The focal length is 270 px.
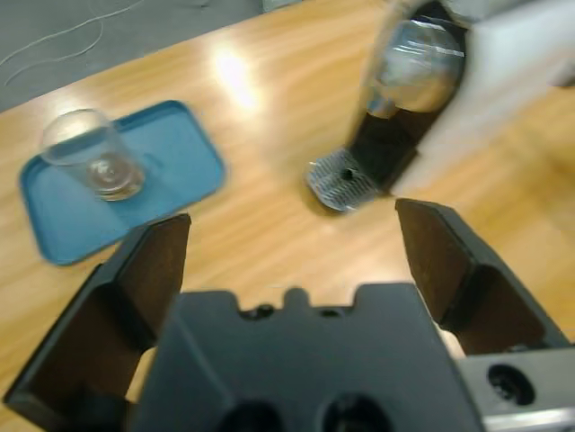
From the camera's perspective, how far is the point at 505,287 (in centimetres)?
6.9

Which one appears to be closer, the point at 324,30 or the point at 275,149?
the point at 275,149

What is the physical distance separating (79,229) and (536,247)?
589 millimetres

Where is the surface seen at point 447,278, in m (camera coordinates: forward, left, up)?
(0.085, -0.049, -0.014)

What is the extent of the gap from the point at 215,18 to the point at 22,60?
43.91 inches

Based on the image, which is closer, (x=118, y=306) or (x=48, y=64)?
(x=118, y=306)

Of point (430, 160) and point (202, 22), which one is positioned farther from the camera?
point (202, 22)

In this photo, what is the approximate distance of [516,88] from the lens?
0.230m

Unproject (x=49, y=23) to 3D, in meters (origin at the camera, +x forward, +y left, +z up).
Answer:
(1.518, 1.472, 1.264)

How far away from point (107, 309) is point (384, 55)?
0.246 meters

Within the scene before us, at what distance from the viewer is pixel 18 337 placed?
0.284m

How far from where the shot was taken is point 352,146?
34.8 cm

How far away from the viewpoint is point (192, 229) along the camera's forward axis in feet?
1.105

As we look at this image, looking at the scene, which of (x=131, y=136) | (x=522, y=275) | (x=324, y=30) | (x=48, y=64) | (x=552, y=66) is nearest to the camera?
(x=552, y=66)

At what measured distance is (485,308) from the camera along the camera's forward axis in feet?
0.250

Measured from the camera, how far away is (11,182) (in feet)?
1.128

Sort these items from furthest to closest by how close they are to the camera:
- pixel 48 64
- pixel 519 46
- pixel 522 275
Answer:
pixel 48 64, pixel 522 275, pixel 519 46

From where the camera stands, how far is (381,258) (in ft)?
1.102

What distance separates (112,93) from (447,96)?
452mm

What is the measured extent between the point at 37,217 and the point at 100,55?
163.8 cm

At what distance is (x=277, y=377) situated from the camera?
1.76 inches

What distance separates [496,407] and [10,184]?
51.6cm

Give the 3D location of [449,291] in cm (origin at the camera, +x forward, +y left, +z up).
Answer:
(8.4, -4.9, -1.8)
